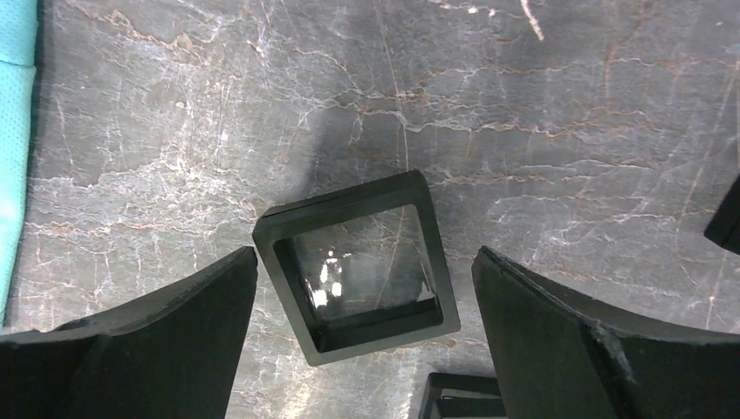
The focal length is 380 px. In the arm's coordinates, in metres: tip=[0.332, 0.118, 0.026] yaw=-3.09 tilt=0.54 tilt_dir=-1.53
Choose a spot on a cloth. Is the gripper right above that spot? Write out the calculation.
Cloth: at (22, 80)
Spot straight below the gripper: (364, 235)
Gap right in the picture ≈ -0.122 m
Gap up in the picture ≈ 0.065 m
Picture right, in the arm's axes = (cos(yaw), sin(yaw)) = (cos(-3.09), sin(-3.09)) = (-0.999, -0.052)
Picture up, in the arm's axes = (-sin(yaw), cos(yaw)) = (0.052, -0.999)
Move = gap right × picture right + gap up × picture up = -0.122 × (-0.999, -0.052) + 0.065 × (0.052, -0.999) = (0.125, -0.059) m
Target = tip + move = (0.332, 0.118) + (0.125, -0.059) = (0.457, 0.059) m
Length of the move = √(0.125² + (-0.059)²) = 0.138 m
Lined up (within 0.02 m)? 0.138 ≥ 0.02, so no
